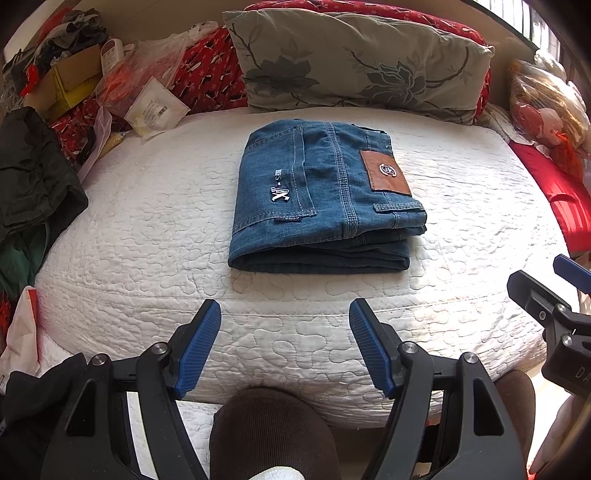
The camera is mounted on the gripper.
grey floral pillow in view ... Y
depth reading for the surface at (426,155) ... 325 millimetres
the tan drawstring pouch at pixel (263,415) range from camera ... Not in the image
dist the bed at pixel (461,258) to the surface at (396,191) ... 125 millimetres
